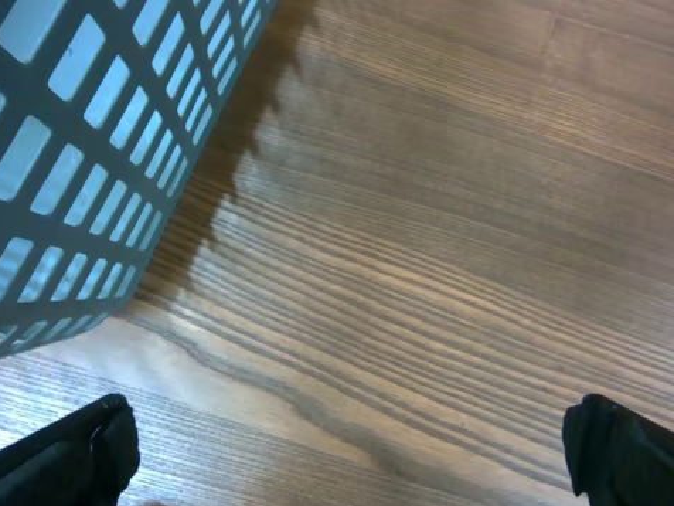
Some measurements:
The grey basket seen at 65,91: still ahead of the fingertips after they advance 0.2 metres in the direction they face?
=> No
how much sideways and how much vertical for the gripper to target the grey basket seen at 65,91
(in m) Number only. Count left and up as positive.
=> (0.095, 0.055)
